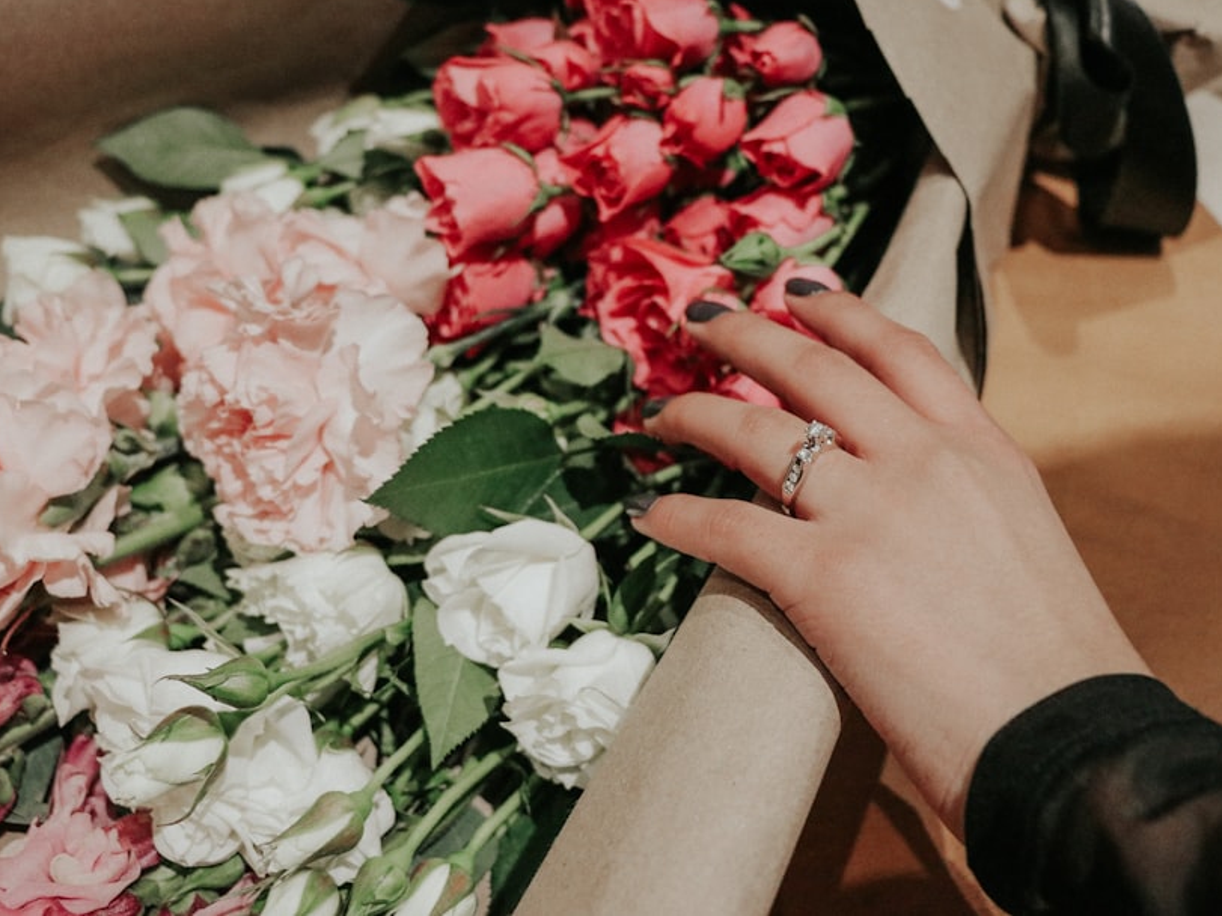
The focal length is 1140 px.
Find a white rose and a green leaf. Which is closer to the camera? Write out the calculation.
White rose: pixel (274, 799), depth ≈ 22.9 cm
Green leaf: pixel (475, 472), depth ≈ 25.9 cm
Depths: 22.9 < 25.9
Answer: white rose
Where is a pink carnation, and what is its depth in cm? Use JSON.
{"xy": [278, 258], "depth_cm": 26.9}
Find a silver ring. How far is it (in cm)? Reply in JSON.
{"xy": [803, 458], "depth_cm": 23.2}
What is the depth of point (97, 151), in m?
0.331
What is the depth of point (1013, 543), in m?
0.219
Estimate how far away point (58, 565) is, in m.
0.245
